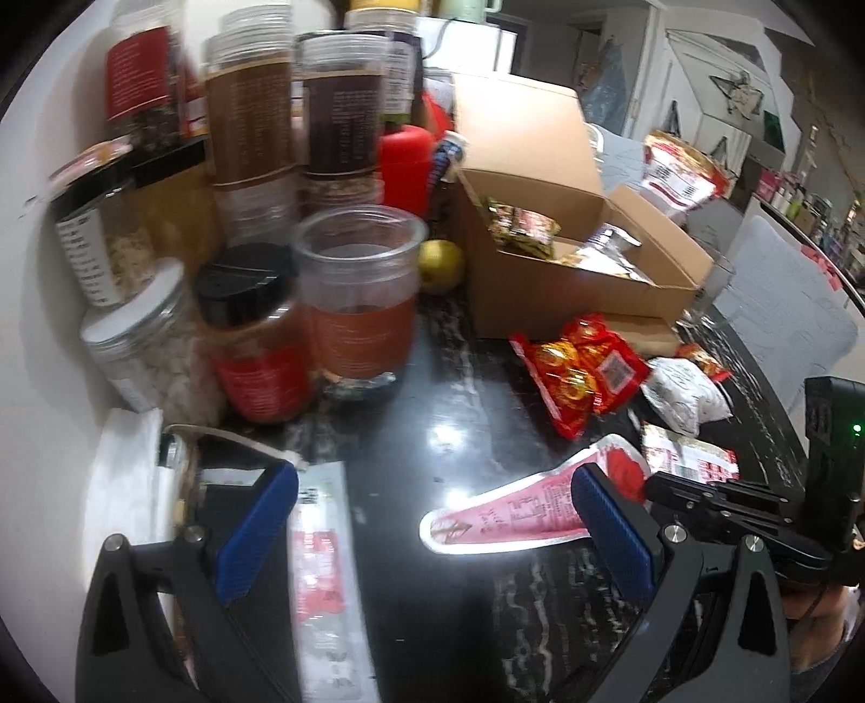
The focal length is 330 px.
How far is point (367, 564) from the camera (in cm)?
16.3
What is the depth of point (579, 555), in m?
0.174
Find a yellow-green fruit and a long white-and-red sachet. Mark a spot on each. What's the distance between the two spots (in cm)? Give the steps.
Yellow-green fruit: at (441, 259), depth ≈ 29.6 cm
Long white-and-red sachet: at (320, 573), depth ≈ 15.5 cm
Gap across the image ≈ 22.7 cm
Depth gap = 29.6 − 15.5 = 14.1 cm
Distance = √(gap across the image² + depth gap²) = √(22.7² + 14.1²) = 26.7 cm
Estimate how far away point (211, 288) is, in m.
0.144
